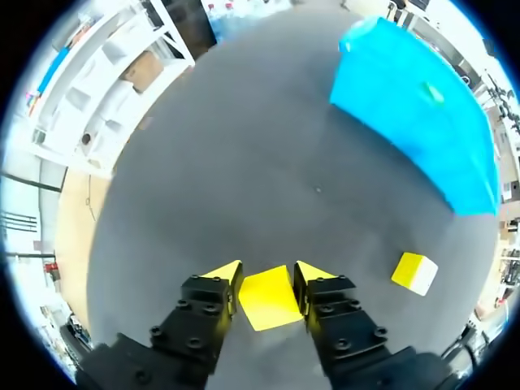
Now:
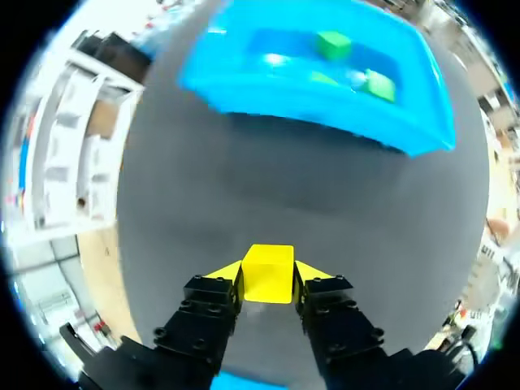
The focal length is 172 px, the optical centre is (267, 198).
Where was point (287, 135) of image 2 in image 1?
[382, 155]
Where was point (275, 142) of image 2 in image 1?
[371, 156]
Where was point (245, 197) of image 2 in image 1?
[326, 201]
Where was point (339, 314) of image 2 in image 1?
on the gripper
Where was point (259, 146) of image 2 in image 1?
[356, 153]
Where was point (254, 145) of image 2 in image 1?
[351, 150]
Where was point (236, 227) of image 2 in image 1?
[301, 234]
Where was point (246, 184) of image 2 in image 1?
[332, 186]
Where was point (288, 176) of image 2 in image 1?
[375, 196]
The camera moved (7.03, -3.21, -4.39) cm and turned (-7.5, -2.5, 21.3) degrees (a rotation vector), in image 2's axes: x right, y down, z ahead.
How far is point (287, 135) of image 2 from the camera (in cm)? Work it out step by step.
In image 1: (382, 155)
Lens distortion: too large to triangulate
Depth by eye: about 16.4 cm
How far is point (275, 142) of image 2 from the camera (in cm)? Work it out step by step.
In image 1: (371, 156)
Lens distortion: too large to triangulate
Depth by eye: about 16.6 cm
